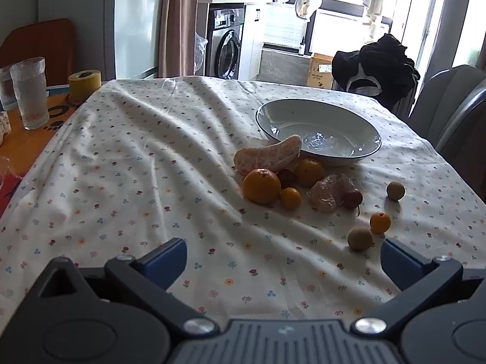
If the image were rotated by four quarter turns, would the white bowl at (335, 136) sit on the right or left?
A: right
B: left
A
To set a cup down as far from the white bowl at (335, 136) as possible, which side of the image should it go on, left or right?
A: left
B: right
A
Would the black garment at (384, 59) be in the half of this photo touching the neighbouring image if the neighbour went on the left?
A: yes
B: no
B
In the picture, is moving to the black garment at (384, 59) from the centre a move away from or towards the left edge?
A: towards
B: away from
B
